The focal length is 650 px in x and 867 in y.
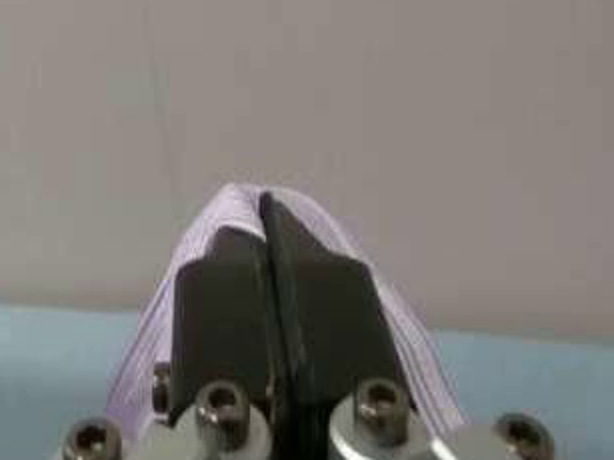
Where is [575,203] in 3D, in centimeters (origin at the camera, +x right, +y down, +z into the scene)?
(22.9, -1.7, 61.7)

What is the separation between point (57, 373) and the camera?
0.751 meters

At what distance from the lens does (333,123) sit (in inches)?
25.13

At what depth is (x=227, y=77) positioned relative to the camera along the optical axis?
25.39 inches

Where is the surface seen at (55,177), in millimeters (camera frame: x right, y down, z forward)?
(-294, -47, 730)

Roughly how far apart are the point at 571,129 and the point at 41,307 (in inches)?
24.16

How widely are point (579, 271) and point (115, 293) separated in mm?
490

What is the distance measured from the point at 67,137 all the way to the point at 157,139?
112 mm

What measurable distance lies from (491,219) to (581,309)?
10.3cm

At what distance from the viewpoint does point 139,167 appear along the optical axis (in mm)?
701

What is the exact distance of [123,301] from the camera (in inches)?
30.29

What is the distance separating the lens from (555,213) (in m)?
0.623

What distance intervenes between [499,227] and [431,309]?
93mm

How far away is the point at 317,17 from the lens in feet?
1.996

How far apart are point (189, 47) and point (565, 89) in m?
0.336

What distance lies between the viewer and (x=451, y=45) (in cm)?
59.3

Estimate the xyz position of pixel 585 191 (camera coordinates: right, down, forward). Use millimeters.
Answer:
(235, -25, 612)

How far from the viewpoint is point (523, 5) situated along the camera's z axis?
0.571 metres
